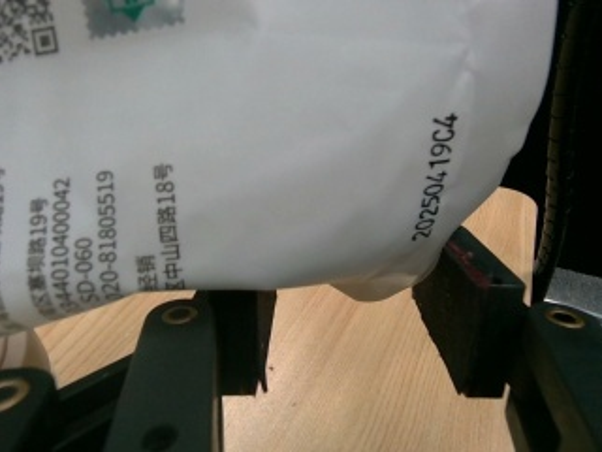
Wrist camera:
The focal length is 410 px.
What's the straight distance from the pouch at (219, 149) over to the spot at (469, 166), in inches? 1.6 in.
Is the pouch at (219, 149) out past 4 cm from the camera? Yes.
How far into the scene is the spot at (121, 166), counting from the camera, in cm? 7.3 cm.
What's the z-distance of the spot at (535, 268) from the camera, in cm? 24.7 cm.
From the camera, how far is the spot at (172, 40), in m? 0.060 m.
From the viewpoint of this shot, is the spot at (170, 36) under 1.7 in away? No.
